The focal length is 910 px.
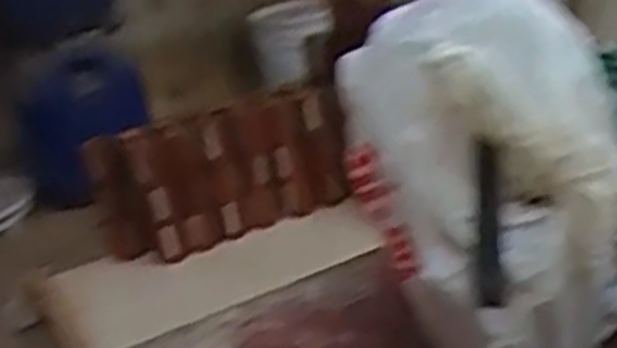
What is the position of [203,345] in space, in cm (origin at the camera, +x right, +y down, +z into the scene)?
(-8.9, 14.6, 77.1)

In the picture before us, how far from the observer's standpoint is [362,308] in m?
0.78

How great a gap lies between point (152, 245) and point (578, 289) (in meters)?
1.91

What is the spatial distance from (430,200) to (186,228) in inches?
71.75

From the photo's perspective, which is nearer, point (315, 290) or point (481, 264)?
point (481, 264)

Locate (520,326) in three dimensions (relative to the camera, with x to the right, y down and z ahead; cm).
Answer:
(13.0, 9.4, 54.8)

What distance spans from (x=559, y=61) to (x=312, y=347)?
0.34m

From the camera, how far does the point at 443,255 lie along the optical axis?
0.55 meters

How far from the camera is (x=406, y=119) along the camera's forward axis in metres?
0.52

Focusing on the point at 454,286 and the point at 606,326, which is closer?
the point at 454,286

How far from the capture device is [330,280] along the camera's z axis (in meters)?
0.83

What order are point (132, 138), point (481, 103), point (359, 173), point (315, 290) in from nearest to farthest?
point (481, 103) → point (359, 173) → point (315, 290) → point (132, 138)

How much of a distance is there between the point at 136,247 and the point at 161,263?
0.366 feet

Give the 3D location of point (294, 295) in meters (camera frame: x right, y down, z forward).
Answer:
(-0.012, 0.110, 0.821)

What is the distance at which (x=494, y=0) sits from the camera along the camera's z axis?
0.54 meters

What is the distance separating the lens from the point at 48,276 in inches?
91.21

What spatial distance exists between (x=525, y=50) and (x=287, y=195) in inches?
75.40

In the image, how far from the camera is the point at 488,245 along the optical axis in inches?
20.73

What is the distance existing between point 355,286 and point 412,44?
34.1 centimetres

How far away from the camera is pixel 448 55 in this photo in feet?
1.55

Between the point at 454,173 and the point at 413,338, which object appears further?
the point at 413,338

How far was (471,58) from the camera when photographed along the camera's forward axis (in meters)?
0.48

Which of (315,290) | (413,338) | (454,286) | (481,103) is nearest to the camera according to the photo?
(481,103)
